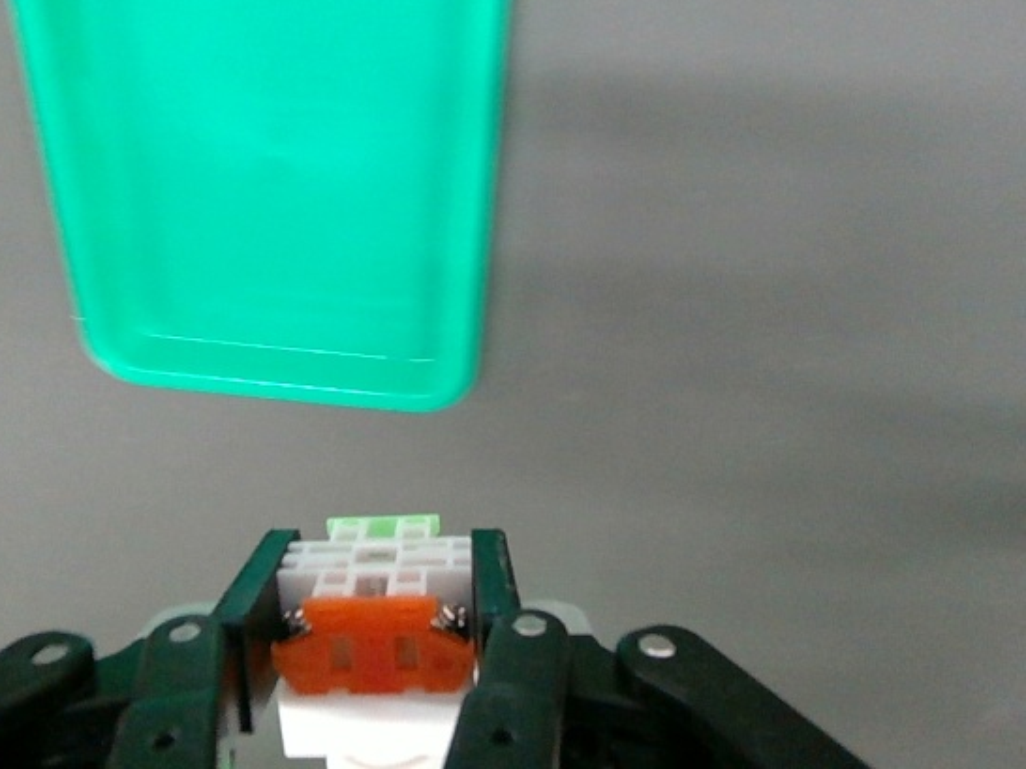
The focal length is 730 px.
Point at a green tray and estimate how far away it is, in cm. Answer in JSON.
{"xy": [264, 46], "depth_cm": 41.7}
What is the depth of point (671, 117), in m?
0.413
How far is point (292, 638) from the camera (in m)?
0.131
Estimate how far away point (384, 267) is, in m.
0.477
